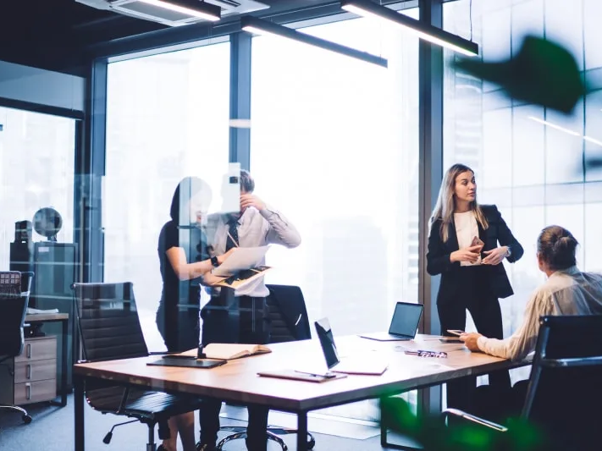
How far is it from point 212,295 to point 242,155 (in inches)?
57.2

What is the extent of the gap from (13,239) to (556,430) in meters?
5.97

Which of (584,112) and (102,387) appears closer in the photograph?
(584,112)

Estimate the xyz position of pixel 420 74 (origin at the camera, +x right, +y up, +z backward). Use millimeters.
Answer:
(794, 1010, -5266)

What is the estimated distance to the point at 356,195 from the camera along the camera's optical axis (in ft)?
18.9

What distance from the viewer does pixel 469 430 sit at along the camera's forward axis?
1.45ft

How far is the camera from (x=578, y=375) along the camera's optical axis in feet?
7.78

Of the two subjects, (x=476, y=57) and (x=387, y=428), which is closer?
(x=476, y=57)

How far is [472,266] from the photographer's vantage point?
14.6 feet

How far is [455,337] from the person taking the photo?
4.03m

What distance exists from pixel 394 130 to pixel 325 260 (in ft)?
3.65

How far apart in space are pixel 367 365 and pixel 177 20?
3896mm

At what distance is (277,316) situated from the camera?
468cm

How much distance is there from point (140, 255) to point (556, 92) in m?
6.39

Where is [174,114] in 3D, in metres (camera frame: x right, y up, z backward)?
(-1.06, 0.93, -6.52)

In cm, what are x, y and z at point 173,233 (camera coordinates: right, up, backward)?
(-72, -5, -435)

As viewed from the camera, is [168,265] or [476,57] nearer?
[476,57]

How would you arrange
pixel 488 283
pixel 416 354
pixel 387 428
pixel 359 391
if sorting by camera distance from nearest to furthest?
pixel 387 428 → pixel 359 391 → pixel 416 354 → pixel 488 283

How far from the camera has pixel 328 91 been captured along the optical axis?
582cm

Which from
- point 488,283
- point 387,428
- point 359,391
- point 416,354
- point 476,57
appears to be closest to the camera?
point 476,57

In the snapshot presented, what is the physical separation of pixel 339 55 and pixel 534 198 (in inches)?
195

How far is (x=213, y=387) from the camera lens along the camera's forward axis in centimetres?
241

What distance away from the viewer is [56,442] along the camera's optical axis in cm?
477
